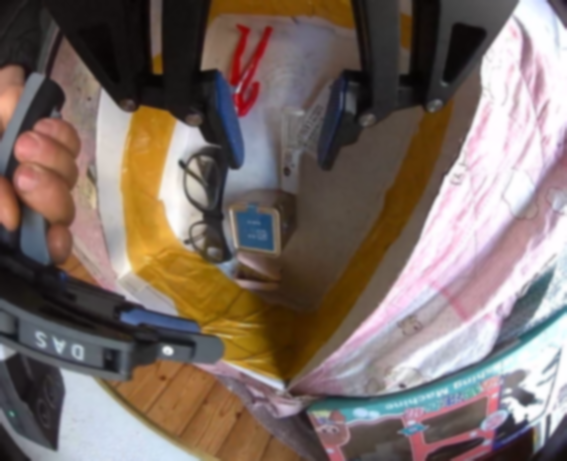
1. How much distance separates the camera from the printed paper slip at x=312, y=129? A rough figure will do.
Estimated at 7in.
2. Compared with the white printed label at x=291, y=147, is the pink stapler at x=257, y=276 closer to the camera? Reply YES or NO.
NO
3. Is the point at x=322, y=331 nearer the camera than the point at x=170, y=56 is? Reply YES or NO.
NO
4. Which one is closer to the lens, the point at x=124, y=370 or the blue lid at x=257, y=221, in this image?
Should be the point at x=124, y=370.
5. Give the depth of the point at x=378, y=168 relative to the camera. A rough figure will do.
I'd estimate 7in.
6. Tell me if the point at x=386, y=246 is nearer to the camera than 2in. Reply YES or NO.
NO
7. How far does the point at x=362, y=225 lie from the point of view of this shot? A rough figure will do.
Looks like 8in.
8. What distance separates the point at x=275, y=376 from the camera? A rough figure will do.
Its depth is about 7in.
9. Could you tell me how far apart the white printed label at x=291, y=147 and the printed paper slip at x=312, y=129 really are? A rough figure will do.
roughly 1in
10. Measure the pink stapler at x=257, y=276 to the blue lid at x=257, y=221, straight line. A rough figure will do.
roughly 4in
